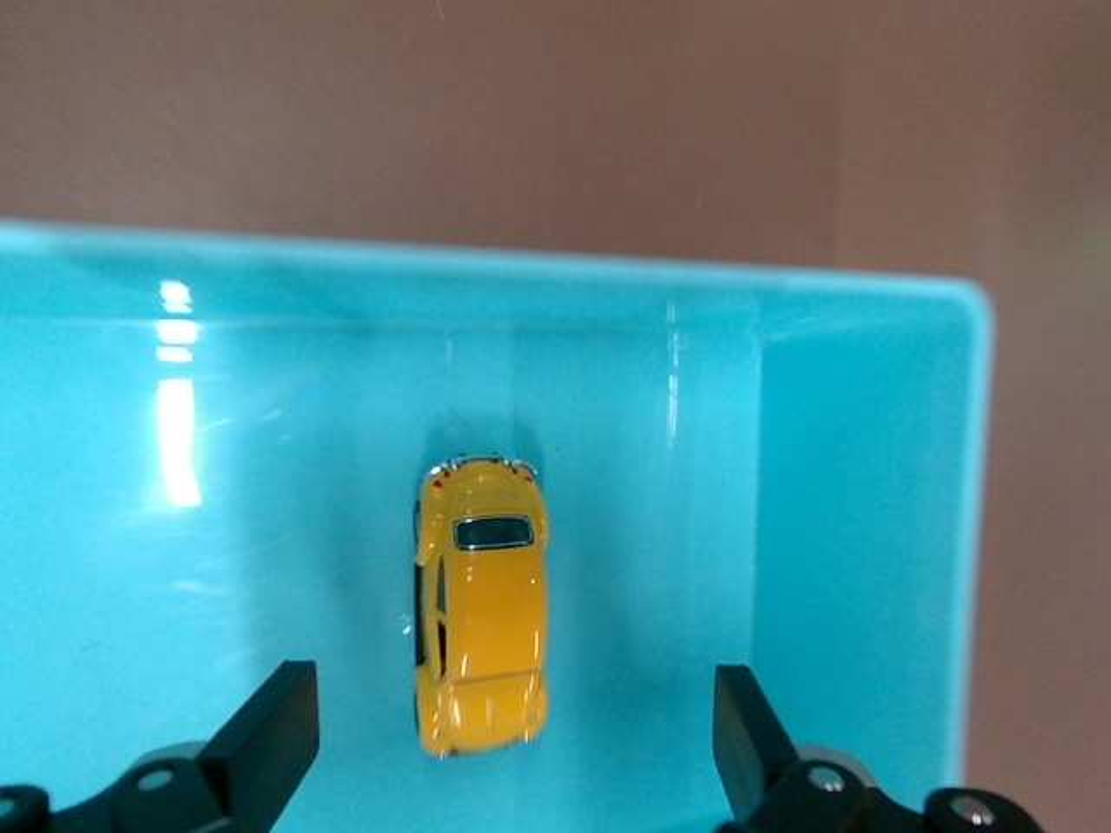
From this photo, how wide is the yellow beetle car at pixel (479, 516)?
I'd estimate 4.2 cm.
